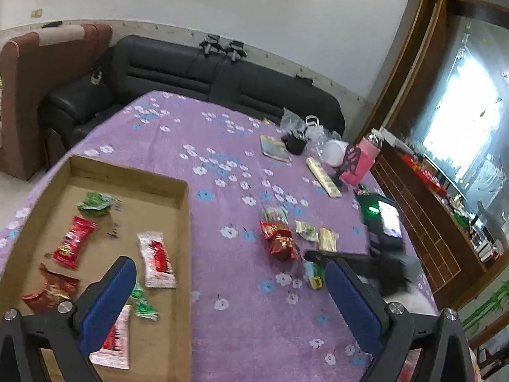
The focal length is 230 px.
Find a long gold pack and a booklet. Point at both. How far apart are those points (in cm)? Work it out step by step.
Long gold pack: pixel (323, 178), depth ≈ 56.5 cm
Booklet: pixel (275, 148), depth ≈ 62.5 cm
Offset in the image plane ≈ 14.7 cm
Depth offset = 62.5 - 56.5 = 6.0 cm
Total distance = sqrt(offset in the image plane^2 + depth offset^2) = sqrt(14.7^2 + 6.0^2) = 15.9 cm
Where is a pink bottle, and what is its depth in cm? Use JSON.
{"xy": [362, 163], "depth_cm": 57.8}
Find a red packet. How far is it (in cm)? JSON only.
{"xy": [281, 243], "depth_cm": 32.9}
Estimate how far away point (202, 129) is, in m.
0.590
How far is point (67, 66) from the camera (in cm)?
96.3
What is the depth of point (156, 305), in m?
0.219
